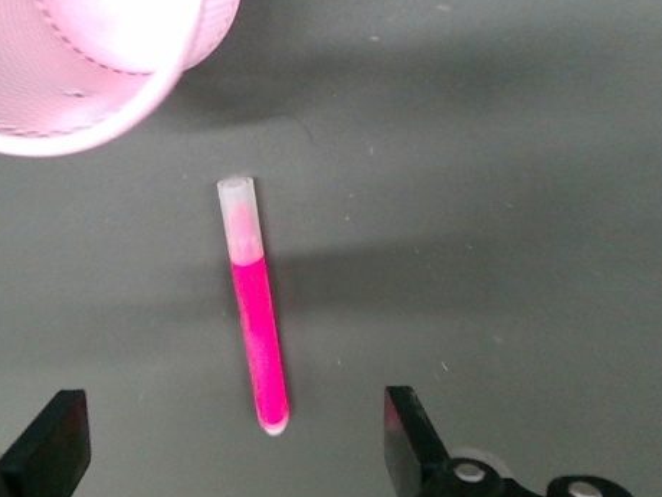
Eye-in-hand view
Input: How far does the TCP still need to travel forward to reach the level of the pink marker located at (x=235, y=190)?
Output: roughly 7.9 centimeters
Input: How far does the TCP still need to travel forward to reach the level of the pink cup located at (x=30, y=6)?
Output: roughly 5.5 centimeters
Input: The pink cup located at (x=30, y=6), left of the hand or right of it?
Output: left
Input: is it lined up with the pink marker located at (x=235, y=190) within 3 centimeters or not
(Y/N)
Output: N
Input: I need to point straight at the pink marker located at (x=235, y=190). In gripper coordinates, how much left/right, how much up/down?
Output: left by 0.6 centimeters, up by 6.7 centimeters
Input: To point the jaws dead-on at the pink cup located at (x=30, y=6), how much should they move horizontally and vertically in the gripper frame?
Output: left by 8.1 centimeters, up by 13.7 centimeters
